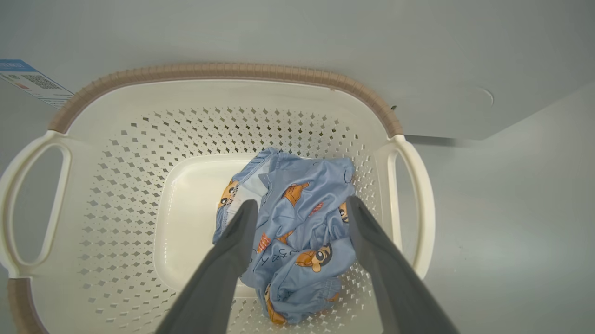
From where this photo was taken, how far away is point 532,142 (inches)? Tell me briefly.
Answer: From where the picture was taken, point 532,142 is about 16.8 inches away.
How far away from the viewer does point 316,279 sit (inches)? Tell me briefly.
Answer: Measured from the camera, point 316,279 is 9.0 inches away.
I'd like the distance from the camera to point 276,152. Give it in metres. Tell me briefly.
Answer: From where the picture was taken, point 276,152 is about 0.314 metres away.
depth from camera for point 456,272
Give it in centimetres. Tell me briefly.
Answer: Point 456,272 sits 35.0 centimetres from the camera.
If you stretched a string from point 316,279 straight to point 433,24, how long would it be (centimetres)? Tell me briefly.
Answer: The direct distance between point 316,279 and point 433,24 works out to 25.0 centimetres.
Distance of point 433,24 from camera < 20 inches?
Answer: Yes
